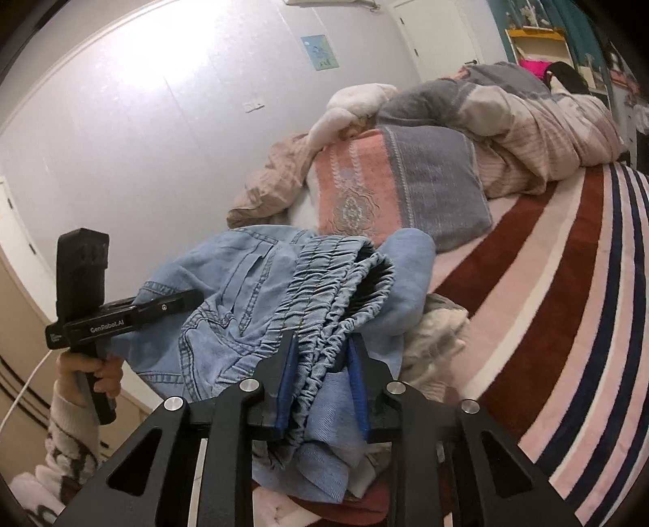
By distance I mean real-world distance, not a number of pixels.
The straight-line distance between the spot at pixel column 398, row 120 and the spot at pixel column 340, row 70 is 2.19 m.
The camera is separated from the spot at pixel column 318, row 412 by 0.09 m.
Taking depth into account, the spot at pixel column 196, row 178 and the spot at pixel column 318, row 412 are 1.98 m apart.
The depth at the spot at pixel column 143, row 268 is 1.64 m.
